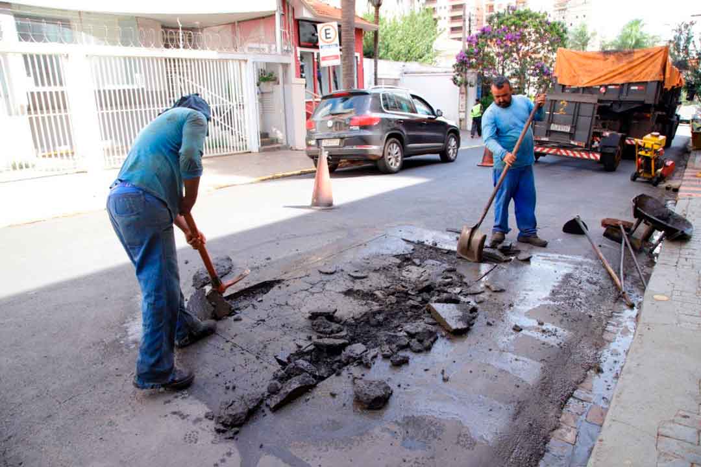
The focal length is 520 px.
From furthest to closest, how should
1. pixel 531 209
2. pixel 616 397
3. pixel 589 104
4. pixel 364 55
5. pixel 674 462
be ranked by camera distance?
pixel 364 55, pixel 589 104, pixel 531 209, pixel 616 397, pixel 674 462

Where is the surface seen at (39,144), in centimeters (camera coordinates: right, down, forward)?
(-676, -194, 1134)

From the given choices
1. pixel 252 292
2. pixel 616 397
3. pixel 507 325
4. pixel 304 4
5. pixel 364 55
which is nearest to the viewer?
pixel 616 397

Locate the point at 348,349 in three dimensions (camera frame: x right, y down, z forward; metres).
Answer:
(-0.02, 0.79, 3.56)

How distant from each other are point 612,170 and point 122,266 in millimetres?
10467

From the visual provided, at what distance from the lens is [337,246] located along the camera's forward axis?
19.6 feet

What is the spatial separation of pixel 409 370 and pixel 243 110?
12741 millimetres

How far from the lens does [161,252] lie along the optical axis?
2998 millimetres

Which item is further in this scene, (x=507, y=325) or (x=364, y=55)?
(x=364, y=55)

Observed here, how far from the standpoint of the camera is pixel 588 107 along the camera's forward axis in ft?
38.8

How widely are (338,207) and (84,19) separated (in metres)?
11.6

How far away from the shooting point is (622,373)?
125 inches

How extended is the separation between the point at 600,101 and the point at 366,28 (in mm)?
11645

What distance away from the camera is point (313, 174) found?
12297 mm

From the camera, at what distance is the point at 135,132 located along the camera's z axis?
1295 centimetres

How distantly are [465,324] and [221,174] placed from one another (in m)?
8.95

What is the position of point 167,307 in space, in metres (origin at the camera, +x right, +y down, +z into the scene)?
(-1.08, 0.44, 3.08)

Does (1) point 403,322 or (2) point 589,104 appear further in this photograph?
(2) point 589,104

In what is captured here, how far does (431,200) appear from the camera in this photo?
28.0ft

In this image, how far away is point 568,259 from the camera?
5.56 m

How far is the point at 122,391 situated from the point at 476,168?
404 inches

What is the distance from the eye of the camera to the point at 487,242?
6.13m

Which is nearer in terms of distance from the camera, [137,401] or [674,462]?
[674,462]
